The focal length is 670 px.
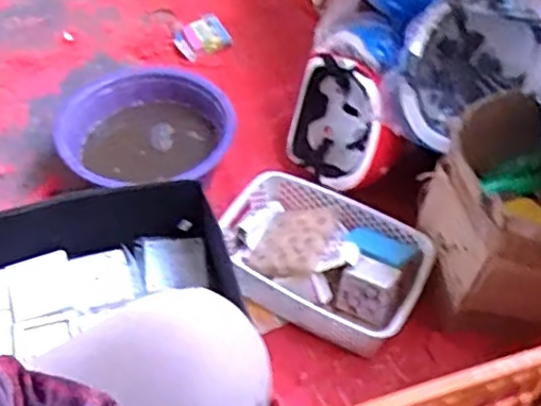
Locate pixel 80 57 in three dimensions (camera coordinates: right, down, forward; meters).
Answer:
(-0.412, -0.307, 1.441)

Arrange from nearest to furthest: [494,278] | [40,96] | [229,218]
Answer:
[494,278] → [229,218] → [40,96]

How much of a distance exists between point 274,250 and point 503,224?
1.133 feet

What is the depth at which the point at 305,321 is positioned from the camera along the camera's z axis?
0.930 meters

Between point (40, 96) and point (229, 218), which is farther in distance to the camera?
point (40, 96)

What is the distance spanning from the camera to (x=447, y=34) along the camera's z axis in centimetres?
100.2

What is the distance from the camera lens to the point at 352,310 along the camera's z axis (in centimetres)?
95.5

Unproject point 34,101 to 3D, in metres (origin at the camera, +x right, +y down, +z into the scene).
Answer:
(-0.500, -0.210, 1.400)

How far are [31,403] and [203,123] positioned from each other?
0.906 m

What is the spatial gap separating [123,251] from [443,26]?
1.858 feet

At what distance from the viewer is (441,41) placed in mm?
1007

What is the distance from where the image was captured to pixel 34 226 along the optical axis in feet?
3.017

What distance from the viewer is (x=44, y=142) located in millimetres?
1277

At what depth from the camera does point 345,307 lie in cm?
95.1

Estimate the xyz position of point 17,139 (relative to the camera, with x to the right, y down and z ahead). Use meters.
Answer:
(-0.494, -0.120, 1.281)

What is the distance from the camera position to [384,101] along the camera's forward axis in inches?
39.08

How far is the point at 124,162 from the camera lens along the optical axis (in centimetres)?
116.2

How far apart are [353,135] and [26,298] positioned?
0.607 m

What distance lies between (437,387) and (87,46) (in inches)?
43.90

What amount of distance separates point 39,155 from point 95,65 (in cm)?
27.8

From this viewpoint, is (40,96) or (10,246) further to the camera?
(40,96)

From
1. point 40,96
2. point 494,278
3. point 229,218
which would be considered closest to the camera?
point 494,278
